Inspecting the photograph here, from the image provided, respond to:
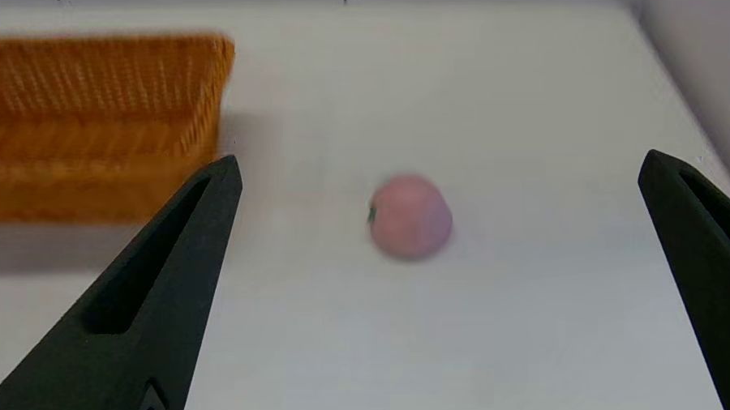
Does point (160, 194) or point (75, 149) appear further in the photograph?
point (75, 149)

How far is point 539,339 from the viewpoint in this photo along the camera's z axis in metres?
0.347

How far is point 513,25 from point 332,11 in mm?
242

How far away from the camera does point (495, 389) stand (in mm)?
326

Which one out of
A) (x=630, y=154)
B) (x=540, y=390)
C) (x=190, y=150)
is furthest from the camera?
(x=630, y=154)

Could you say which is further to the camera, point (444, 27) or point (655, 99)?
point (444, 27)

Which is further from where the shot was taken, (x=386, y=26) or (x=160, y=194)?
(x=386, y=26)

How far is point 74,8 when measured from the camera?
2.473 ft

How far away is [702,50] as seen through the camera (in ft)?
1.743

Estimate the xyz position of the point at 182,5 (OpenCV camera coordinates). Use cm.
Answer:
(-25.4, -28.1, 73.8)

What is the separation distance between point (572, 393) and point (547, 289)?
78 millimetres

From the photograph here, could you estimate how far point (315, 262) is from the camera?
15.94 inches

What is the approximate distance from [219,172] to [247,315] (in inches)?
10.94

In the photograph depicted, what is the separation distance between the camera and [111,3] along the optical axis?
0.747m

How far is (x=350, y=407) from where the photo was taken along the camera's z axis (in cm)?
32.5

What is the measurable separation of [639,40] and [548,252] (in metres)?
0.381

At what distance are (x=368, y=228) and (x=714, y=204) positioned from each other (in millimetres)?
336

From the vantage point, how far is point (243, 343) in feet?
1.183

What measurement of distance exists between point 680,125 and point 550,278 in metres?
0.250

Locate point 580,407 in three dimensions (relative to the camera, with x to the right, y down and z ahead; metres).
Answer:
(0.131, 0.124, 0.314)

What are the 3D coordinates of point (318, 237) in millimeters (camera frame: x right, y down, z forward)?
(-37, 25, 423)

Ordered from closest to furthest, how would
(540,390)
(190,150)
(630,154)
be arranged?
(540,390) → (190,150) → (630,154)

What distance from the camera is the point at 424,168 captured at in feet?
1.554
